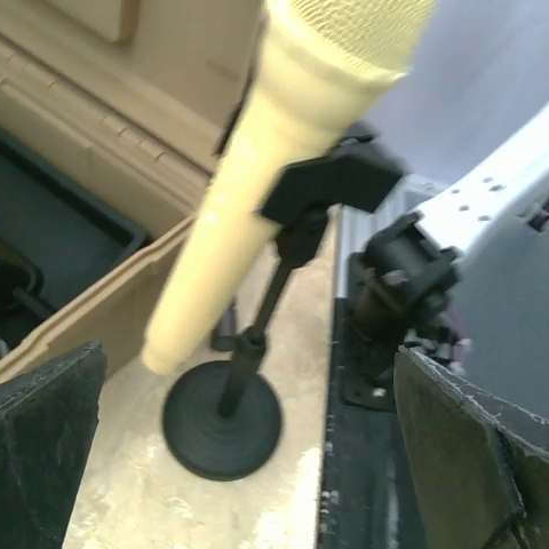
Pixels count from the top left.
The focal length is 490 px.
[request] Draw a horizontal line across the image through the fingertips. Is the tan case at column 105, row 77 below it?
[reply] no
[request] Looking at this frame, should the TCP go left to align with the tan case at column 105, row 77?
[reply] yes
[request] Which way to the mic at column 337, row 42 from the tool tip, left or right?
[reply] right
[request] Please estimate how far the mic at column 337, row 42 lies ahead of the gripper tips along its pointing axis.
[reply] 0.067 m
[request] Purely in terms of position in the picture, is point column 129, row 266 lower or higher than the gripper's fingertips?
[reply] higher
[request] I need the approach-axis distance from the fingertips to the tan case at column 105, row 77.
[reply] 0.307 m
